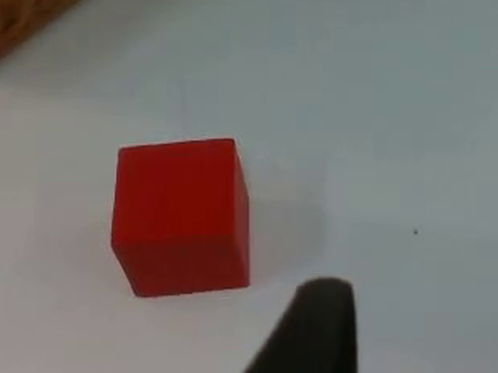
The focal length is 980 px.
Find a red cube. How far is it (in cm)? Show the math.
Location: (181, 197)
Opposite edges: (173, 144), (185, 292)
Size in pixels = √((185 − 173)² + (292 − 144)²) = 148 px
True size ≈ 6.4 cm
Distance = focal length × true size / size in pixels = 980 × 6.4 / 148 = 42.4 cm
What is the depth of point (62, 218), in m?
0.454
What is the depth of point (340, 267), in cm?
43.4
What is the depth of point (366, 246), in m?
0.440
